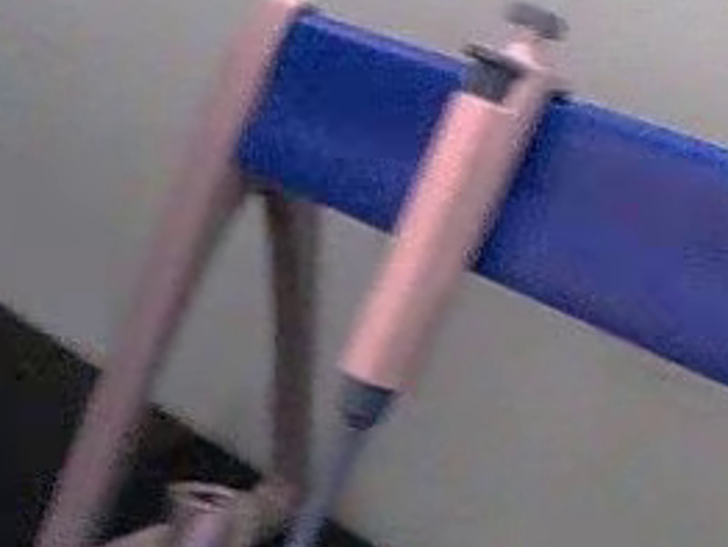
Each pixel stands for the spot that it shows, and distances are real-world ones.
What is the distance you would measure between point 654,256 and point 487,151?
0.064m

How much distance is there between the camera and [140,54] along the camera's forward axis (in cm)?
66.6

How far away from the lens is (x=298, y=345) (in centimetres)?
53.9

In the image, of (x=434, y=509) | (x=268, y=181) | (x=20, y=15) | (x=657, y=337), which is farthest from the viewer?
(x=20, y=15)

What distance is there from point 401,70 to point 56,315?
1.357 ft

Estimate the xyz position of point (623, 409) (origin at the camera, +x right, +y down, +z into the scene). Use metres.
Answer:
(0.119, 0.062, 0.490)

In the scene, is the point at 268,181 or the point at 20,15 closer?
the point at 268,181

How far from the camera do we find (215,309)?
654mm

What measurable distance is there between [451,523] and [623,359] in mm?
134

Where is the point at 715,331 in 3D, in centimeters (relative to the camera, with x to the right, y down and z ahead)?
(10.8, 1.8, 32.8)

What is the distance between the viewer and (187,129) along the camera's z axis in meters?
0.648

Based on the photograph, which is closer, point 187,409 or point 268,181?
point 268,181

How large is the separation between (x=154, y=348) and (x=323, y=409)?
162 mm

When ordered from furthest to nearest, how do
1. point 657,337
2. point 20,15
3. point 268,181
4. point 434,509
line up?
point 20,15 → point 434,509 → point 268,181 → point 657,337

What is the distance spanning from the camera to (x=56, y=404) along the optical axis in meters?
0.658

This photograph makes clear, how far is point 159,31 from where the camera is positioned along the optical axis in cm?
65.3

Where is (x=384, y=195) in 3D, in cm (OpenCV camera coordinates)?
(0.8, -2.9, 40.7)

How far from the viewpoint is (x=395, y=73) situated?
41.2 centimetres

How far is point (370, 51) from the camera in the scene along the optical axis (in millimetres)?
420

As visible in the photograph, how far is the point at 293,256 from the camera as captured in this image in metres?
0.510

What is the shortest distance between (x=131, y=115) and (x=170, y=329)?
0.255 meters

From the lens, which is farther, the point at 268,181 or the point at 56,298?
the point at 56,298

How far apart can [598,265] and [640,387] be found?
0.150 m
